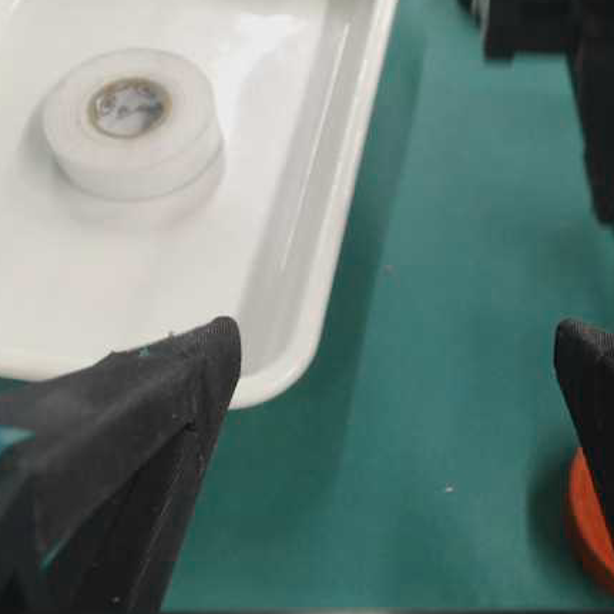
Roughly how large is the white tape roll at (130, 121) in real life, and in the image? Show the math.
Real size ≈ 7.4 cm
Opposite edges: (49, 146), (214, 104)
Size in the image = sqrt((214 - 49)^2 + (146 - 104)^2) = 170 px
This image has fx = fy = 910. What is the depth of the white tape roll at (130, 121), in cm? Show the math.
Distance = focal length * real size / size in the image = 910 * 7.4 / 170 = 39.6 cm
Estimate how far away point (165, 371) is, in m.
0.128
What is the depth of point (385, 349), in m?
0.372
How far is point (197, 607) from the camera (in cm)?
31.6
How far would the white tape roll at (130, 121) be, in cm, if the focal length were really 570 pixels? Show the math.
Distance = focal length * real size / size in the image = 570 * 7.4 / 170 = 24.8 cm
